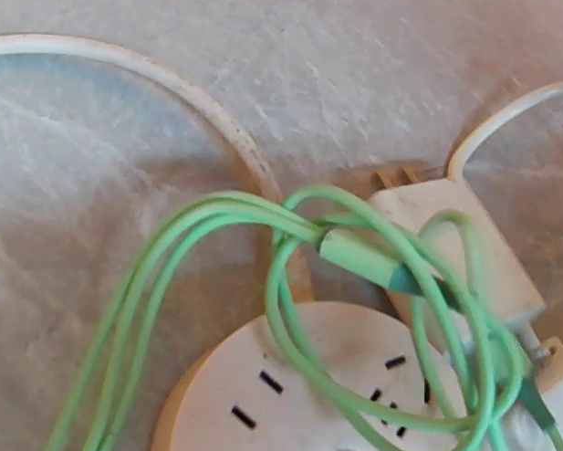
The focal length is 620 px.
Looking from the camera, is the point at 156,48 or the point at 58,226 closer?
the point at 58,226

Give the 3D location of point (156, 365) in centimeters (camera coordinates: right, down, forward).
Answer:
(-3.8, 4.2, 18.0)

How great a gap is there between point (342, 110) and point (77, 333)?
0.450ft

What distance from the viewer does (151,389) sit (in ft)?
0.58

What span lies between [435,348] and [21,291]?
0.13m

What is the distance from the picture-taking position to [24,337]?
0.549ft

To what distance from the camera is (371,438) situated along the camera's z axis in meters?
0.16

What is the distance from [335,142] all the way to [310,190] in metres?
0.05

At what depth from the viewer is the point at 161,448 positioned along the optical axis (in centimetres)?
15.3

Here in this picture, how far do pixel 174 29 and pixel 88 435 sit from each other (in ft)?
0.50

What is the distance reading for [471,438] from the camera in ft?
0.52

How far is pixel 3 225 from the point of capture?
0.582 feet

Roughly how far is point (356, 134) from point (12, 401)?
16.3 centimetres

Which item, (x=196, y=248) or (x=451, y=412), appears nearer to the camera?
(x=451, y=412)

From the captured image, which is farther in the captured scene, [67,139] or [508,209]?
[508,209]

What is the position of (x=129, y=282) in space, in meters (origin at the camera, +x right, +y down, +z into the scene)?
(-0.047, 0.017, 0.183)

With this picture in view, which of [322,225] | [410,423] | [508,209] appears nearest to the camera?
[410,423]

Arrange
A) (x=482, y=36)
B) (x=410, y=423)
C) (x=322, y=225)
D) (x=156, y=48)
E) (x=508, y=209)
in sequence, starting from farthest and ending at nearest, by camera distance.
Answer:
1. (x=482, y=36)
2. (x=508, y=209)
3. (x=156, y=48)
4. (x=322, y=225)
5. (x=410, y=423)

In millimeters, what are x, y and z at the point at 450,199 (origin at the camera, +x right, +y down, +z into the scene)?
(62, -10, 221)

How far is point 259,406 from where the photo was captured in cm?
15.6

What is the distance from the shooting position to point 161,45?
225 millimetres

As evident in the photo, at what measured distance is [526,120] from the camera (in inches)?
11.56

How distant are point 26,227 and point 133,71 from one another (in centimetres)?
6.6
